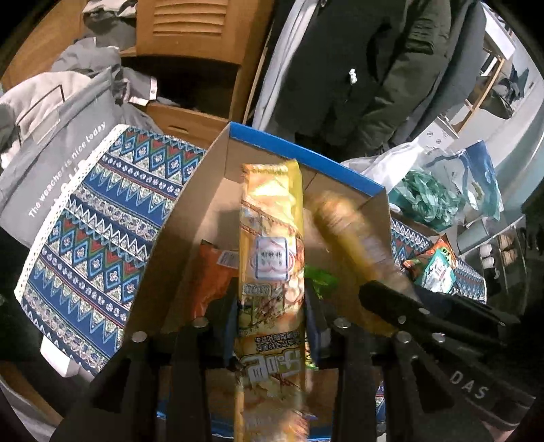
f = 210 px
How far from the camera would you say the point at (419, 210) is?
Approximately 42.6 cm.
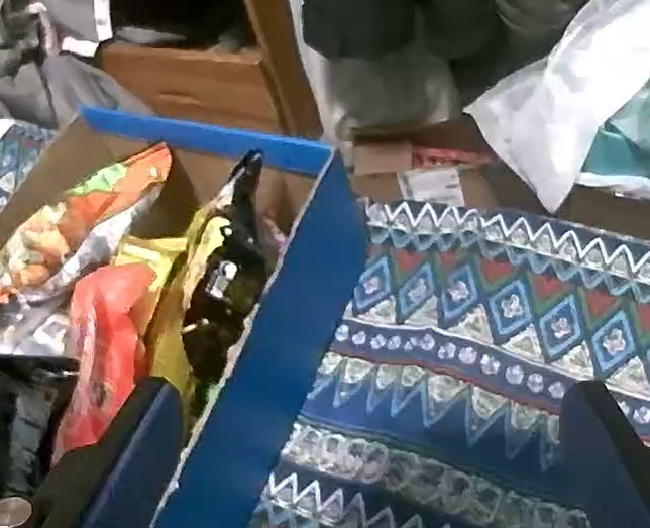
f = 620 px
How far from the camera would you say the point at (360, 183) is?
Approximately 77.1 cm.
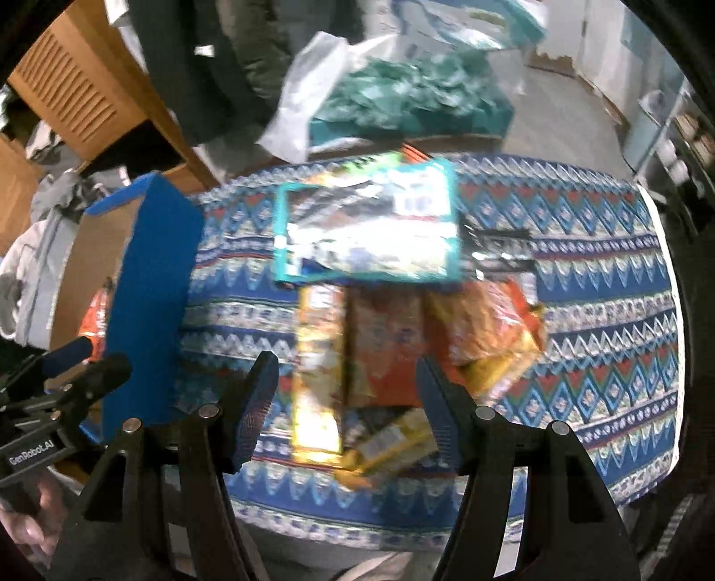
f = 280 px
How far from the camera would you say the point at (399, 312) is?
Approximately 22.1 cm.
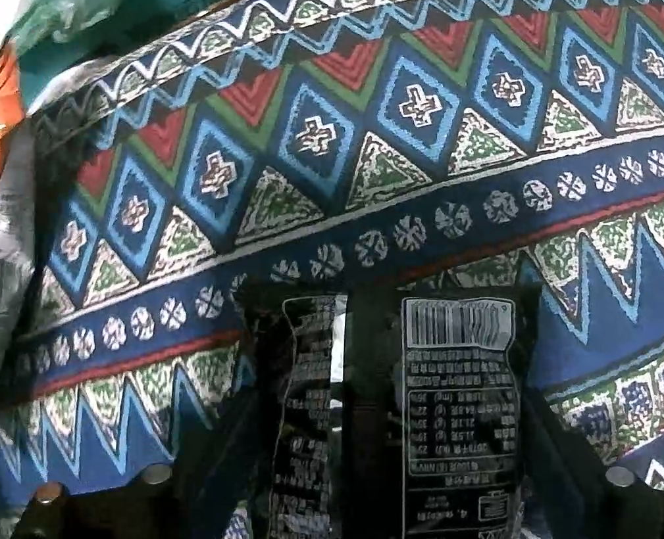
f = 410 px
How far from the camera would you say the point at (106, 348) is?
Approximately 11.0 cm.
